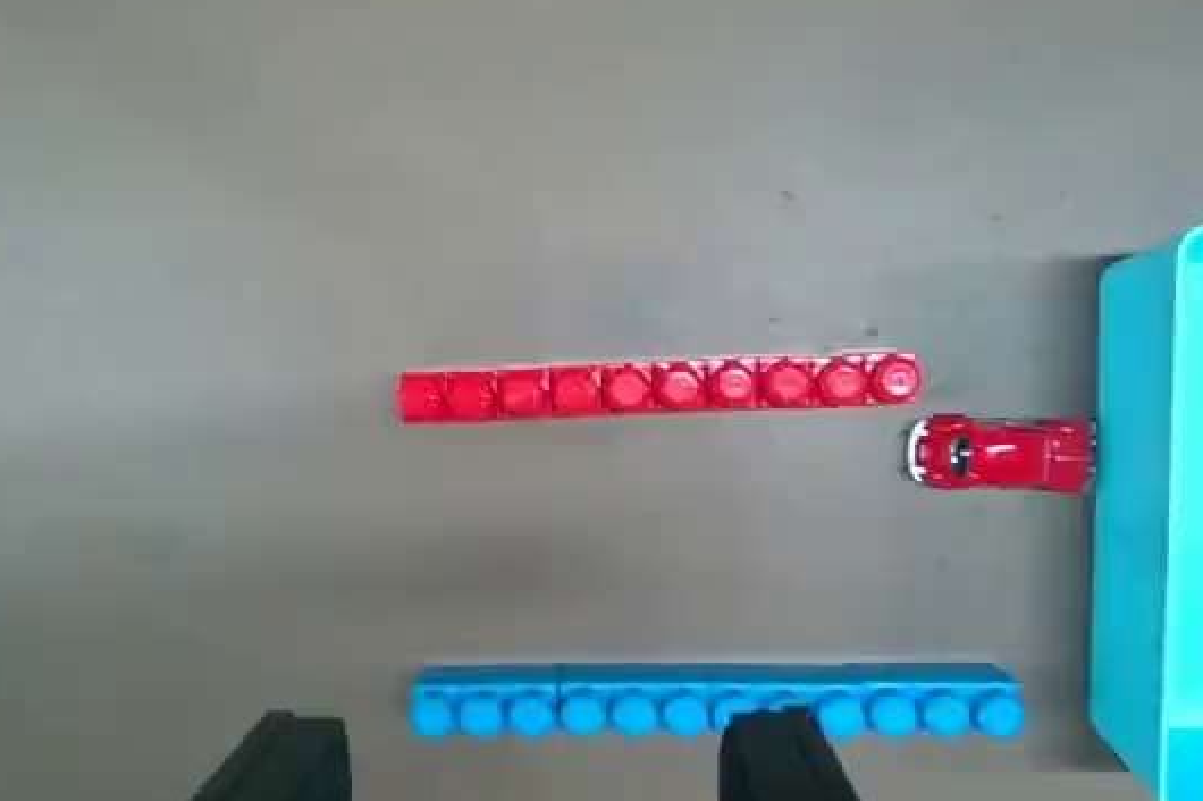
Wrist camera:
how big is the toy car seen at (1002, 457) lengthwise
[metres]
0.108 m

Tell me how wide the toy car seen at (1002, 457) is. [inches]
1.6 in

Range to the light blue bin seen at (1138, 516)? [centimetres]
49.6 cm

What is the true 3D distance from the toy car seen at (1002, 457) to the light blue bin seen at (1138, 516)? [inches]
3.1 in

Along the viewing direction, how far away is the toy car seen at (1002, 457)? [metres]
0.532 m

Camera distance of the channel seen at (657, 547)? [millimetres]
577 mm

